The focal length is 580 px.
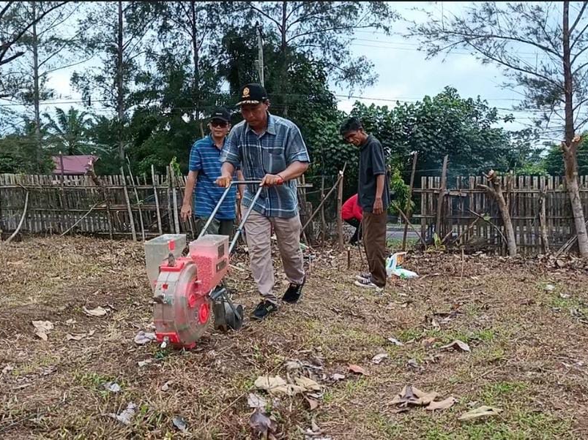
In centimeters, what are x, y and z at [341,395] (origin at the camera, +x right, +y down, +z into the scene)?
(24, 88, 289)

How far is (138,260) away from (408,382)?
537cm

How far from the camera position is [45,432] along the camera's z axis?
237cm

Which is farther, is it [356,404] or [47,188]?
[47,188]

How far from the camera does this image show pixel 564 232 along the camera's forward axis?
8832mm

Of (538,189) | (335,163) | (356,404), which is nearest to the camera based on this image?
(356,404)

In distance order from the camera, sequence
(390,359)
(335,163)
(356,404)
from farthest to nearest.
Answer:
(335,163)
(390,359)
(356,404)

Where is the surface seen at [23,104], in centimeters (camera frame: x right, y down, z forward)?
(-799, -343, 1678)

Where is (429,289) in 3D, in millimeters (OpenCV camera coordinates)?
(1395, 714, 6017)

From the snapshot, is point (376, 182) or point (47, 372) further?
point (376, 182)

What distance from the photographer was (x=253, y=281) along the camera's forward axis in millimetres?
5801

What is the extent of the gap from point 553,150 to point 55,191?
717 inches

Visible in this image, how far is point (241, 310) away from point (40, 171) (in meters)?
14.5

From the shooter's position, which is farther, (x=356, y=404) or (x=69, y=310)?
(x=69, y=310)

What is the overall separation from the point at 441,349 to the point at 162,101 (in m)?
14.8

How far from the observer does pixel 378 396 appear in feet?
9.48

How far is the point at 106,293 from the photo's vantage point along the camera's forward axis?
17.6 ft

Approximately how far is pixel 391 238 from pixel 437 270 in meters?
5.32

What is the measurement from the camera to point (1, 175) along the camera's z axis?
10.3 meters

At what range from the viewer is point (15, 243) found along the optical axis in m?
9.69

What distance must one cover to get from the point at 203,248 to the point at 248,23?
15.1m

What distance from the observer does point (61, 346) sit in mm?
3788

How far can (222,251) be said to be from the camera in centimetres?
344
